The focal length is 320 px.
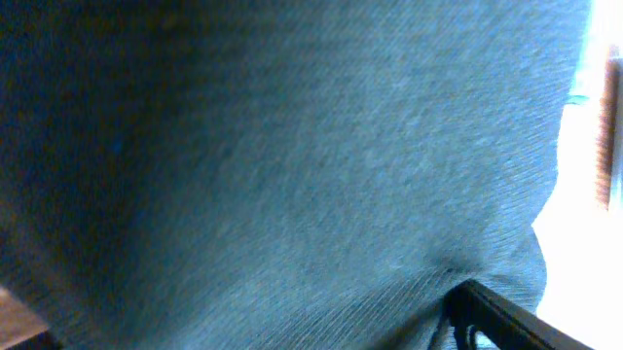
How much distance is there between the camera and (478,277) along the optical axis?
0.096m

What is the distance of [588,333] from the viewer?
0.849 feet

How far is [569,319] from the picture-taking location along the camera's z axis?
243mm

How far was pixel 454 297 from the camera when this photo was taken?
3.61 inches

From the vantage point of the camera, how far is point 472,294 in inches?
3.23

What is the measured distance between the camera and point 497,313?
7.1 centimetres

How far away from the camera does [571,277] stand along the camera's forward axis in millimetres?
247

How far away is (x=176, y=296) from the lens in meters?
0.074

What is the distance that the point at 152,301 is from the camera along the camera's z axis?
0.237 ft
